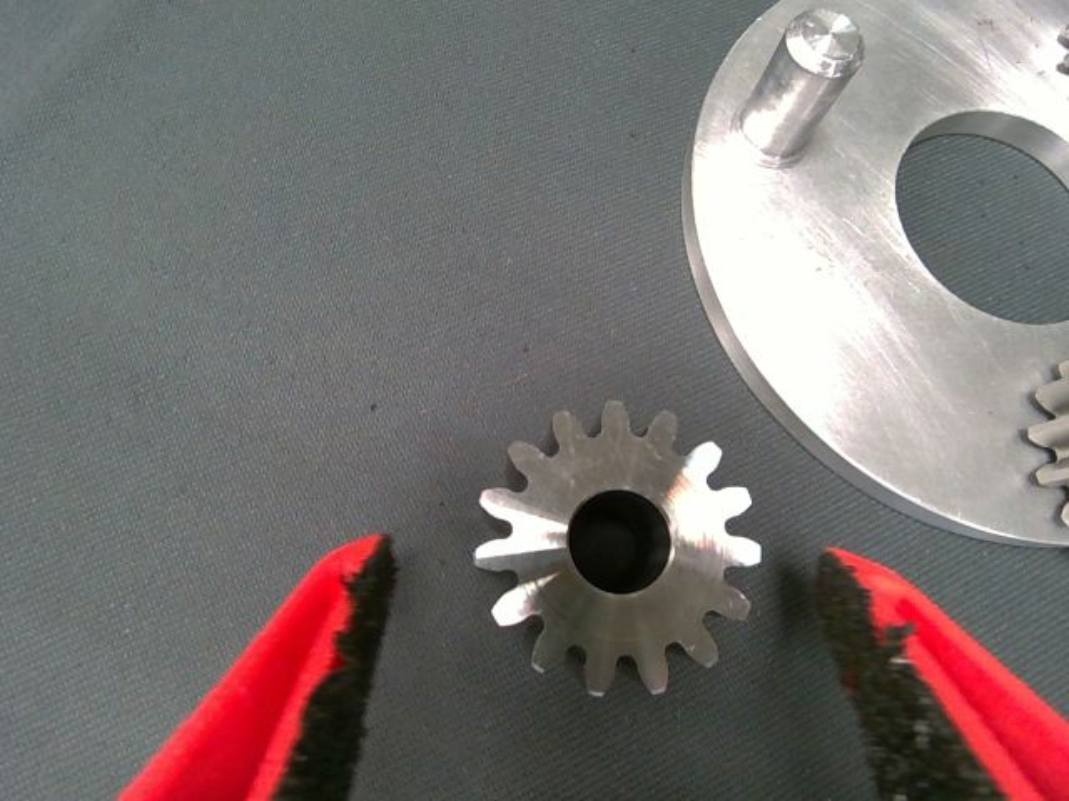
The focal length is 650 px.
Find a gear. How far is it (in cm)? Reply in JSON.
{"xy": [618, 549], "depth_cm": 10.7}
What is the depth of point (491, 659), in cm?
11.0
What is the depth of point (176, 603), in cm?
10.9
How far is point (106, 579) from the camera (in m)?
0.11
